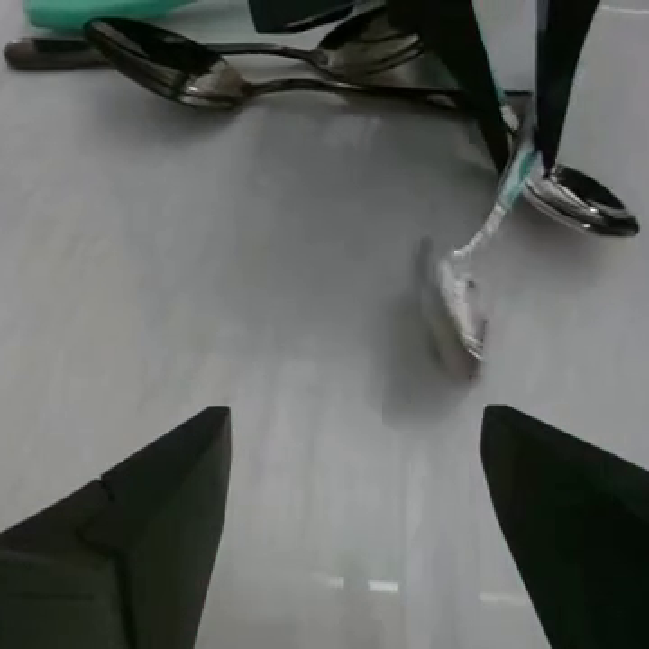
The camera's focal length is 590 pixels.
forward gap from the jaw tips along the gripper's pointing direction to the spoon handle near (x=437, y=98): 187 mm
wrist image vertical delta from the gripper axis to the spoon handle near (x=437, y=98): 61 mm up
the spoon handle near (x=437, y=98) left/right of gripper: right
